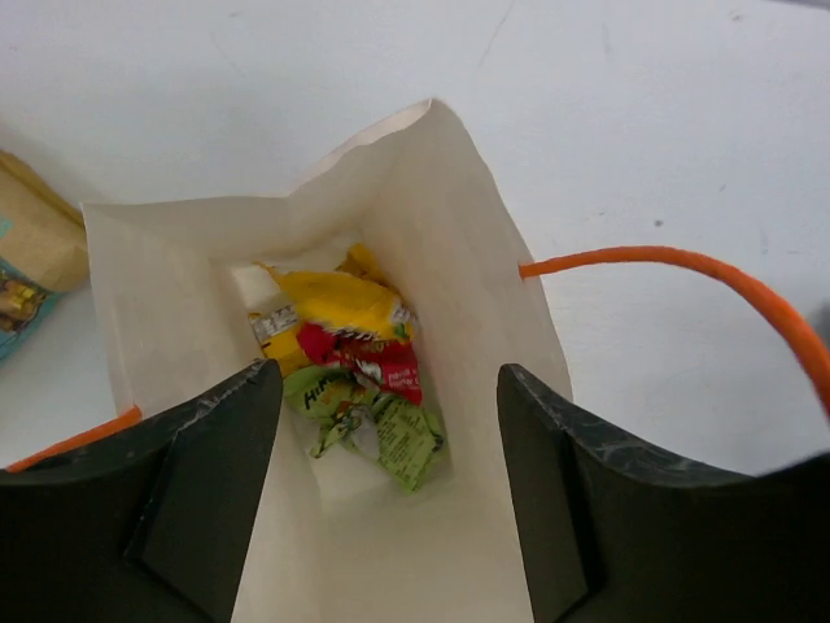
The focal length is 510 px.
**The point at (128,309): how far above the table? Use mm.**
It's 258 mm up.

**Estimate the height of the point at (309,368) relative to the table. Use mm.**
It's 21 mm up.

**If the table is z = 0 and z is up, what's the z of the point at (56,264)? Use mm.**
It's 63 mm up.

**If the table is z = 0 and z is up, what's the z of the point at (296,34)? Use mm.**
It's 0 mm up.

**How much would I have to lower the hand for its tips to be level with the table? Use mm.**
I'd estimate 275 mm.

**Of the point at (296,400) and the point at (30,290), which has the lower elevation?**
It's the point at (296,400).

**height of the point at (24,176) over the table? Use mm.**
It's 59 mm up.

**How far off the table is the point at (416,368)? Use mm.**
It's 34 mm up.

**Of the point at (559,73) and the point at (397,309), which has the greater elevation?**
It's the point at (397,309).

